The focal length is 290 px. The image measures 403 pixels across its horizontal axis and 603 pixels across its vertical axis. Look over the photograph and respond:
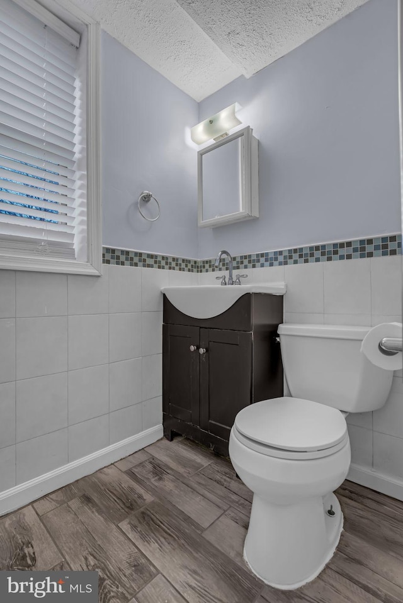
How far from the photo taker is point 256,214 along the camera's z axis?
1.77 metres

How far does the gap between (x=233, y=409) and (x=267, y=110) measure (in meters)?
1.75

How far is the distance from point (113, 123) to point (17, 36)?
503 millimetres

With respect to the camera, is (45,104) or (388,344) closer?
(388,344)

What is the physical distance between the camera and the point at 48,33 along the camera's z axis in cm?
140

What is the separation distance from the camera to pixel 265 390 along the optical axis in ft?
4.72

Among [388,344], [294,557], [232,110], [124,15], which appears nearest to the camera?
[388,344]

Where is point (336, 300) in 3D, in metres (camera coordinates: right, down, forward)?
(0.68, -0.01, 1.44)

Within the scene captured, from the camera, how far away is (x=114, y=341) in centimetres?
157

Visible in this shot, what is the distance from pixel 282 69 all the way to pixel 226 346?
164 centimetres

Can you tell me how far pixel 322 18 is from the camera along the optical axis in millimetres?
1449

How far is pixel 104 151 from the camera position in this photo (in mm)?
1568

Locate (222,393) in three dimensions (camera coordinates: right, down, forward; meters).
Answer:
(0.11, 0.47, 1.47)

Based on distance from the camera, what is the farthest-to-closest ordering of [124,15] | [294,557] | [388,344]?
[124,15] → [294,557] → [388,344]

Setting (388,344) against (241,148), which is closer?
(388,344)

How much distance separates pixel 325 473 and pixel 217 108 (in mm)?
2238

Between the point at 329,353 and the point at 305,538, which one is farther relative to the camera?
the point at 329,353

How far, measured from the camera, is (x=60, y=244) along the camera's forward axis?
1.42 m

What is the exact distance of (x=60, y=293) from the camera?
1366 mm

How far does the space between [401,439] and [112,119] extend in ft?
7.15

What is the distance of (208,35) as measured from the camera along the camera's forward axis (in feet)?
5.11

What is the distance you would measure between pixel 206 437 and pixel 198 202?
5.02 ft

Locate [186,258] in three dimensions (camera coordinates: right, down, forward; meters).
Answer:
(-0.11, -0.31, 2.03)
